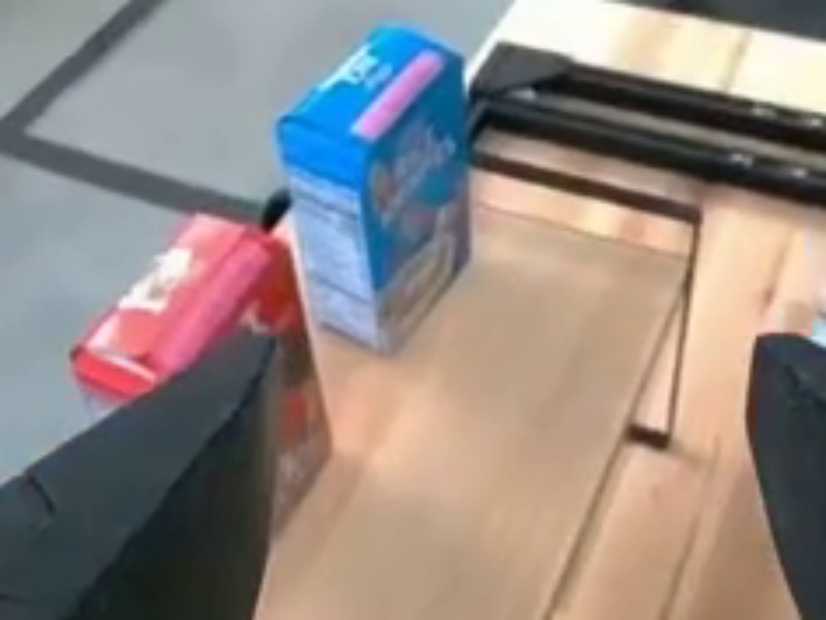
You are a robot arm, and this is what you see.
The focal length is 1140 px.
The blue box at [376, 124], length end to end? No need to be exact.
=> It's about 13 cm long.
